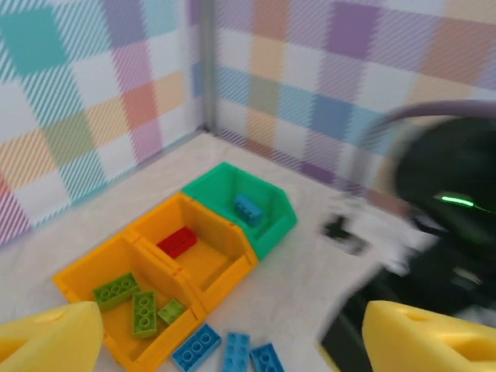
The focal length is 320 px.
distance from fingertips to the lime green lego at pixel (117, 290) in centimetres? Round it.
Roughly 44 cm.

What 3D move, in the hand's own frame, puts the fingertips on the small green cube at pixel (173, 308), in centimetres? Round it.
8 cm to the left; 27 cm down; 27 cm forward.

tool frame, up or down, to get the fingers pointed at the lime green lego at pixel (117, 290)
Down.

